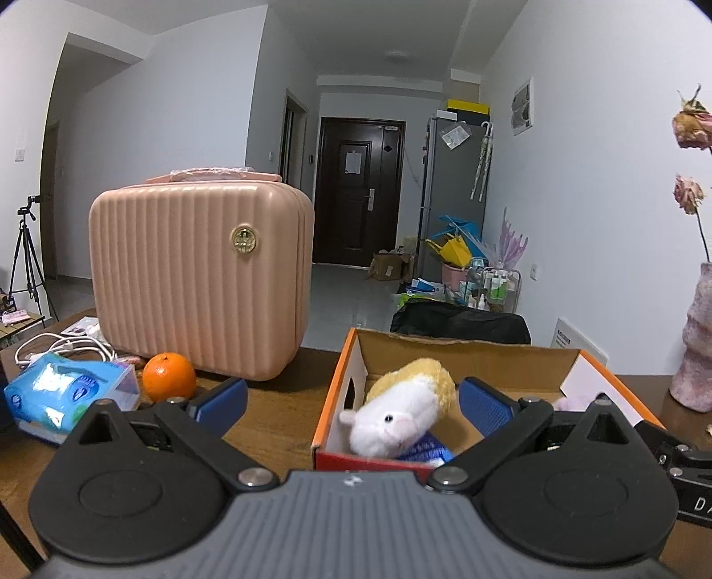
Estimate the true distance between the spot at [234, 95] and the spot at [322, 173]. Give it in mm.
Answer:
That's roughly 2308 mm.
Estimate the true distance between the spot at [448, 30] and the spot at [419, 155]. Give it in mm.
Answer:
That's roughly 2069 mm.
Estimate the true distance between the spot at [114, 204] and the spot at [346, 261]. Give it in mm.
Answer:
That's roughly 4471 mm.
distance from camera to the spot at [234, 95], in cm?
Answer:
I'd say 219.1 cm.
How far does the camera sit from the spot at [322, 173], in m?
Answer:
Looks like 4.436 m.
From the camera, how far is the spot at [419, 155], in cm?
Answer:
The spot at [419, 155] sits about 421.5 cm away.
